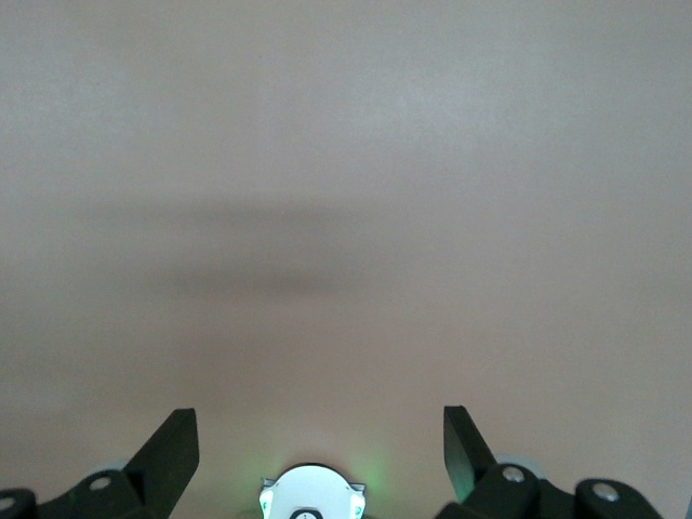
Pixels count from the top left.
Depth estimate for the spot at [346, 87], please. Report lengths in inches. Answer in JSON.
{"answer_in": 22.8}
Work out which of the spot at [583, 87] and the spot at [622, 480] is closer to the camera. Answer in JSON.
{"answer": "spot at [583, 87]"}
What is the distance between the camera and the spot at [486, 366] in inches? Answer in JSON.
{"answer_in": 27.1}
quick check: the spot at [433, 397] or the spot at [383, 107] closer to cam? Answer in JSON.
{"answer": "spot at [383, 107]"}
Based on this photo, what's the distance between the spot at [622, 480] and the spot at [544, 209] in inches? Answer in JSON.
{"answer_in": 20.8}
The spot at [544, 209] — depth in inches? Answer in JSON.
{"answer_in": 24.3}
